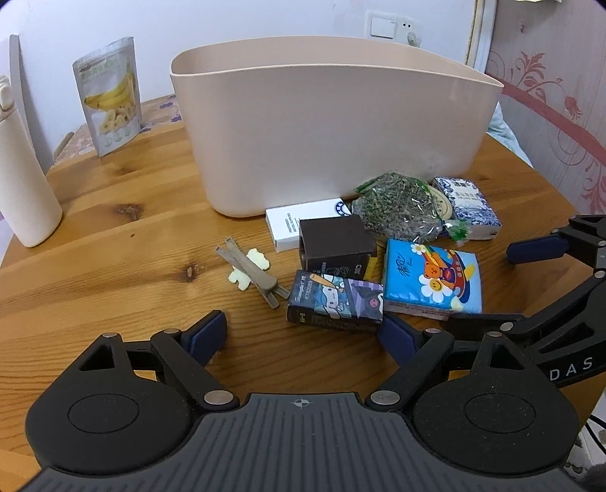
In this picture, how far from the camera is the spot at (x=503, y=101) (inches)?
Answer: 24.0 in
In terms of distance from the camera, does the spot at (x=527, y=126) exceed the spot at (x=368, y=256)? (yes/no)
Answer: yes
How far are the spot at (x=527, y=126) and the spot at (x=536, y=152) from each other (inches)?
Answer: 3.1 in
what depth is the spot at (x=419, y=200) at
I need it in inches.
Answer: 7.3 in
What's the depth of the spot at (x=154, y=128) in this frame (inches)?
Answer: 14.3 in
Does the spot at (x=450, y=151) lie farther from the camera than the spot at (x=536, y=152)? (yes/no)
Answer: no
